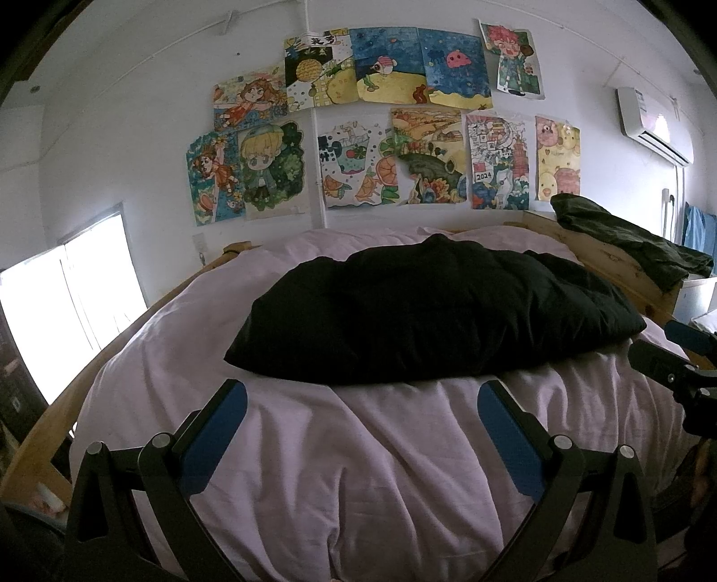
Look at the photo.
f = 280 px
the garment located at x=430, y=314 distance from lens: 257 millimeters
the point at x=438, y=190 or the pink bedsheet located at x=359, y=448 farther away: the point at x=438, y=190
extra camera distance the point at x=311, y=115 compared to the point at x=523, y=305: 539 millimeters
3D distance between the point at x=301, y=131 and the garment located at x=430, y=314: 862 millimeters
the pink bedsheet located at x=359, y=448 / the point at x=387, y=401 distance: 58 millimeters
